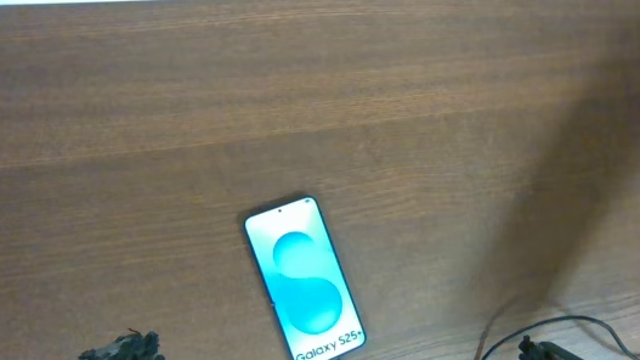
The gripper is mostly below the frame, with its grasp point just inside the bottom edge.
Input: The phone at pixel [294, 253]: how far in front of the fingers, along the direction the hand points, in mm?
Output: 260mm
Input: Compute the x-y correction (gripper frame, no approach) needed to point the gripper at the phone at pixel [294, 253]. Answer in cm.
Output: left 5.2cm and down 12.7cm
